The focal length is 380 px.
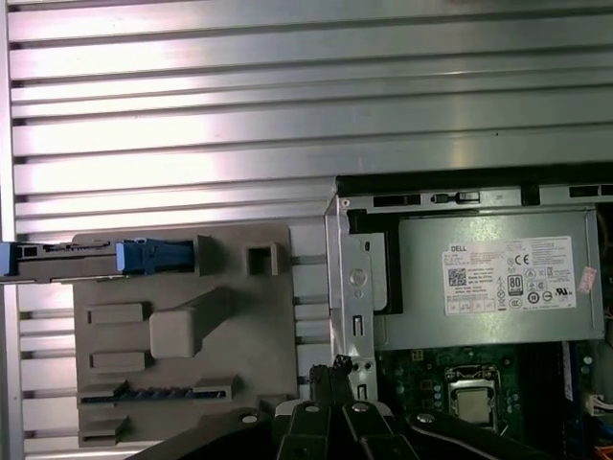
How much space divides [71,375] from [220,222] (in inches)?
8.48

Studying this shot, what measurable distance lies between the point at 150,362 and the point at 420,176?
31.1 cm

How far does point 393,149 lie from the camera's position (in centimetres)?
38.2

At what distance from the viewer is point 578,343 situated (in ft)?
1.169

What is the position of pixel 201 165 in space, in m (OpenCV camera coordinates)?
(-0.105, -0.071, 0.385)

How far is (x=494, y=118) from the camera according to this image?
38.2 centimetres

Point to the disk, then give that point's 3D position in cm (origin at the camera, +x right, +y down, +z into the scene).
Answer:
(81, 260), at (-13.5, 1.5, 22.8)

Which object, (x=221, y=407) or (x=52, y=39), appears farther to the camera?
(x=52, y=39)

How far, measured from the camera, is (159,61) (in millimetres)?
388

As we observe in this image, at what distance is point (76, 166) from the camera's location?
1.269 ft

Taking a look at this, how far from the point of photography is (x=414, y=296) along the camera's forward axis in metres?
0.222

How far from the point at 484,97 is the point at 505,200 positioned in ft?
0.717

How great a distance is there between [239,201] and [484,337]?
0.831 ft

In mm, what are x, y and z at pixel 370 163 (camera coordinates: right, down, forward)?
(65, -72, 382)

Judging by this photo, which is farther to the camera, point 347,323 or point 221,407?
point 221,407

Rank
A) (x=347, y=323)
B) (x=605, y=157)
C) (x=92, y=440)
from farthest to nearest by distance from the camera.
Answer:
(x=605, y=157)
(x=92, y=440)
(x=347, y=323)

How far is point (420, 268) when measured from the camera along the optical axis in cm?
22.2

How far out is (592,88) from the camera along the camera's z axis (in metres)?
0.380
